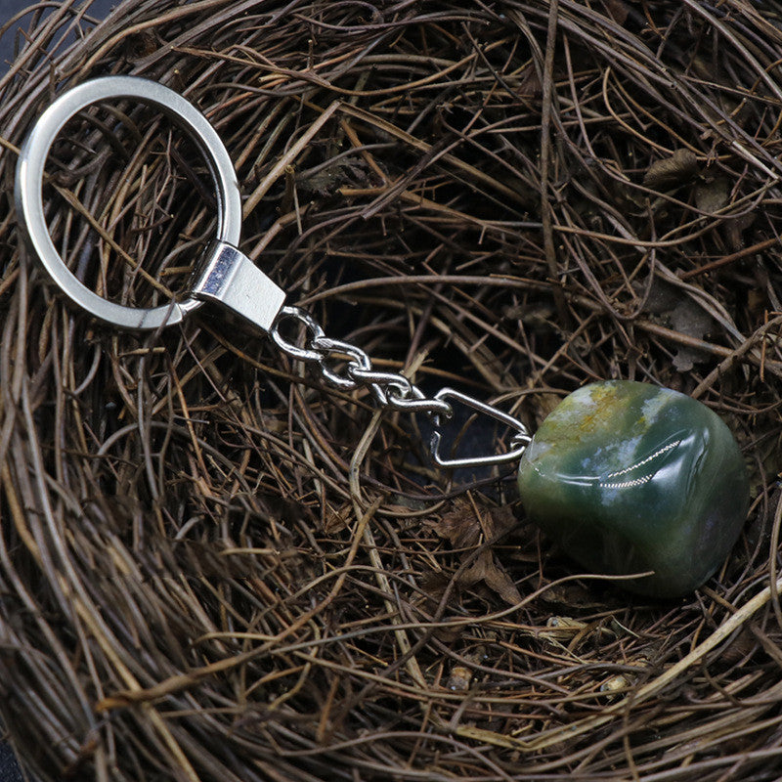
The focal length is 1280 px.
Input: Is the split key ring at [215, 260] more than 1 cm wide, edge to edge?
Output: Yes.
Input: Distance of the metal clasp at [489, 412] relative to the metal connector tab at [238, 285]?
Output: roughly 3.5 cm
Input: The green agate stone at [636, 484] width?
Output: My estimate is 2.3 cm.
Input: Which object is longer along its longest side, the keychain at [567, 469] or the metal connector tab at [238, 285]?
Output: It's the keychain.
